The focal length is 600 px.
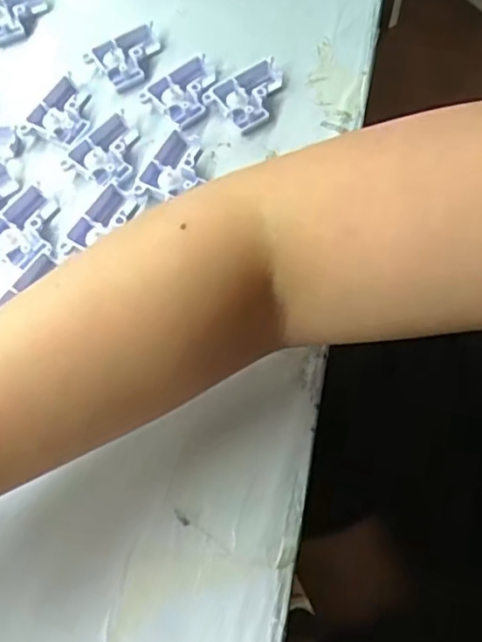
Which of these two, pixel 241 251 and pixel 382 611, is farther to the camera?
pixel 382 611

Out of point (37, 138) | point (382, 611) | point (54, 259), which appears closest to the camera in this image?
point (54, 259)

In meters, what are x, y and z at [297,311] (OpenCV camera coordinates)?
(0.022, -0.004, 0.231)

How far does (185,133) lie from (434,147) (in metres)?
0.205

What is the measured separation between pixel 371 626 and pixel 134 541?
0.890 ft

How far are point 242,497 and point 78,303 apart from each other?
0.420 ft

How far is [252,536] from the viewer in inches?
10.90

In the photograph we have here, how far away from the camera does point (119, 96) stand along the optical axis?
1.261 ft

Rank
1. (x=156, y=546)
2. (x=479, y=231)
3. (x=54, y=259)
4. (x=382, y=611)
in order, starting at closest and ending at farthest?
(x=479, y=231)
(x=156, y=546)
(x=54, y=259)
(x=382, y=611)

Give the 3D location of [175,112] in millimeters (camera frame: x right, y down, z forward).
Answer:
(-41, -131, 369)

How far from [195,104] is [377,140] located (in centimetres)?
19.1

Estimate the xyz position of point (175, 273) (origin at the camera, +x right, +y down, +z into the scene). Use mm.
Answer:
(-23, -17, 213)

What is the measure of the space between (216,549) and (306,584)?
0.229 metres

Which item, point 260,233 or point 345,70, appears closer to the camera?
point 260,233

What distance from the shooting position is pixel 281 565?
270mm

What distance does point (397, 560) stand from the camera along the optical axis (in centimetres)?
46.8

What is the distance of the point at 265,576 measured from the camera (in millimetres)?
270

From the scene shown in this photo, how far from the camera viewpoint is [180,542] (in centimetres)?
27.3

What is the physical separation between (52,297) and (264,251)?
0.253ft

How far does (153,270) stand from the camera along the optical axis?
21.2cm

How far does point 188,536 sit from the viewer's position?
276mm

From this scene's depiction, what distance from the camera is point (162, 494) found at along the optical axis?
11.25 inches

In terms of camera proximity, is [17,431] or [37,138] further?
[37,138]
